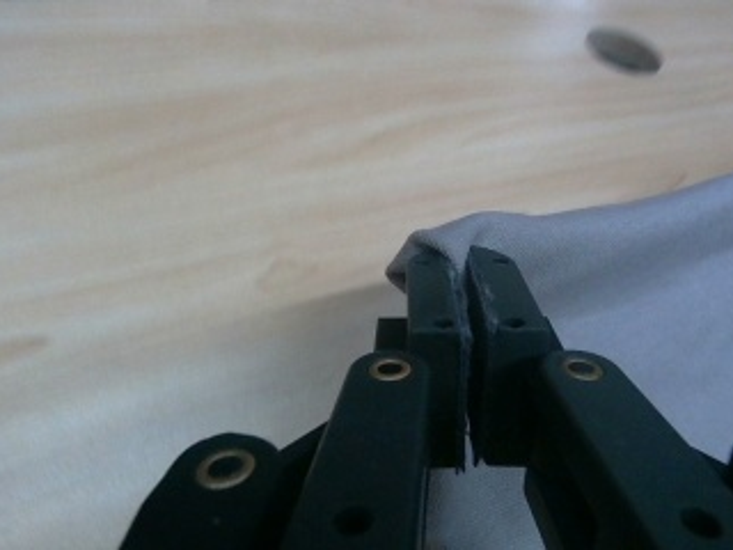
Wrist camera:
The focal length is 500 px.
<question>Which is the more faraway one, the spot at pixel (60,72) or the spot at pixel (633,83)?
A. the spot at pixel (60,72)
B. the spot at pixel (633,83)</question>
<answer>B. the spot at pixel (633,83)</answer>
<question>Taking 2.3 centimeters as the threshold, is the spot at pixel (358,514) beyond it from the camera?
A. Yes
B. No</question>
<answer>A. Yes</answer>
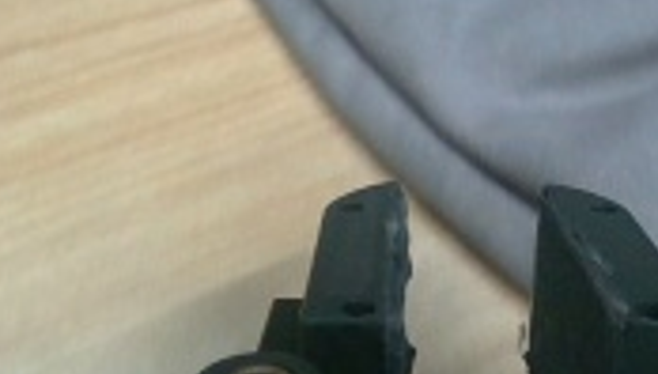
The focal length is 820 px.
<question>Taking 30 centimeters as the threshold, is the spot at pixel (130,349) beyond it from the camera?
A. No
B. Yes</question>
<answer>A. No</answer>
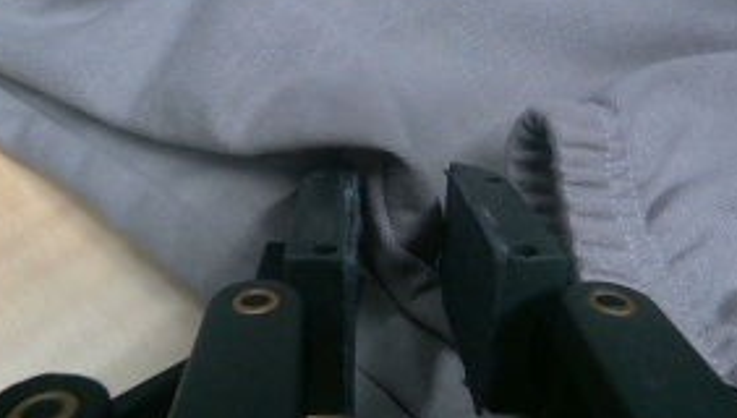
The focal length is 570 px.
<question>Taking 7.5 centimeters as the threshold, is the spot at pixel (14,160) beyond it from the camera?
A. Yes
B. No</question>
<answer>A. Yes</answer>
